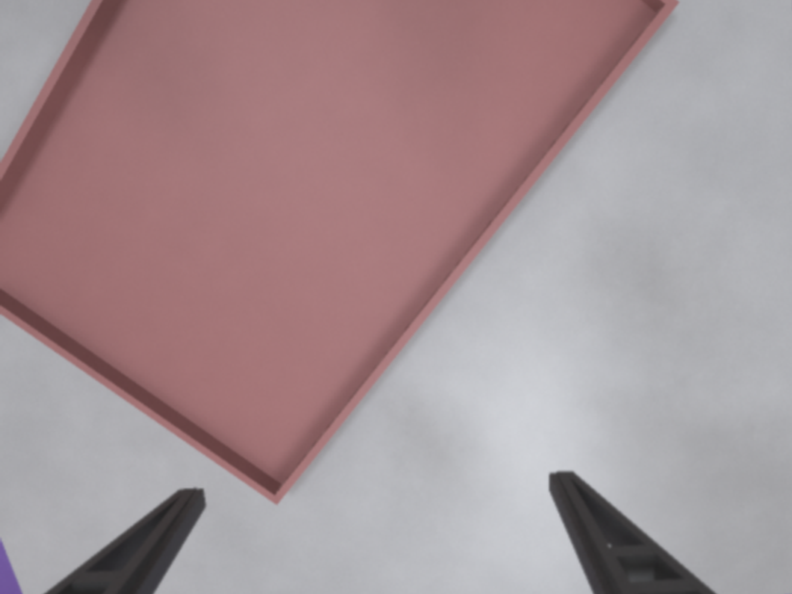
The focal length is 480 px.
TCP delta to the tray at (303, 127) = 3.8 centimetres to the left, then 8.9 centimetres up, then 11.6 centimetres forward.
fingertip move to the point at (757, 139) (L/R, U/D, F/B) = 15.3 centimetres to the right, then 8.3 centimetres up, then 10.5 centimetres forward.
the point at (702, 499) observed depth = 23.1 centimetres.
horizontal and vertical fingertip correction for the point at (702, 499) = 14.7 centimetres to the right, then 8.4 centimetres down.
